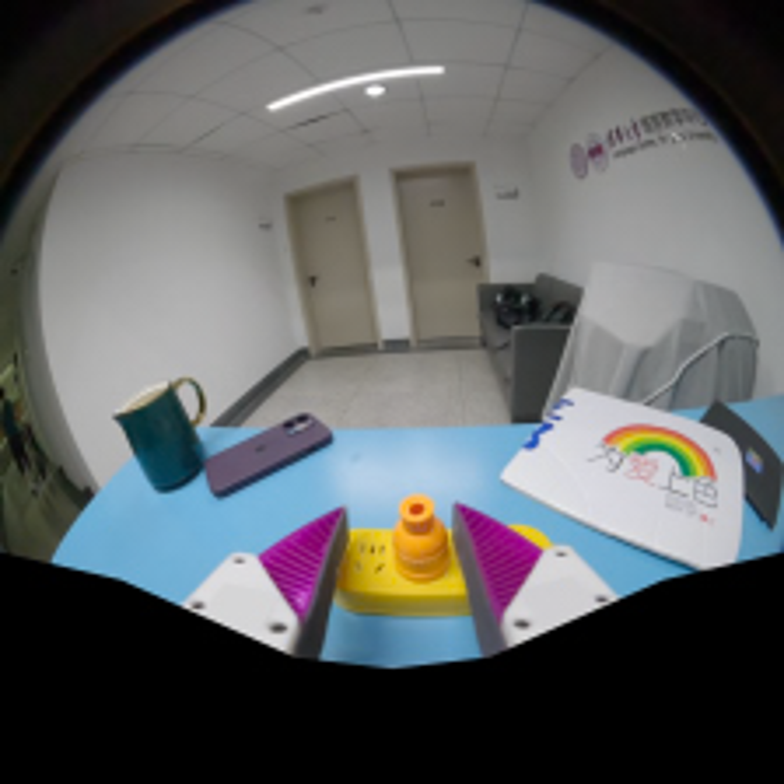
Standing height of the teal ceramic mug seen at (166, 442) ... 11.3 centimeters
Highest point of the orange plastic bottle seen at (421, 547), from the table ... 8.5 centimeters
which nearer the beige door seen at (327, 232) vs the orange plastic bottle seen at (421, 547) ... The orange plastic bottle
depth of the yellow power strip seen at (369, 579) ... 15.9 centimeters
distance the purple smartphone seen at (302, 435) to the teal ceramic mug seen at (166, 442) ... 17.2 centimeters
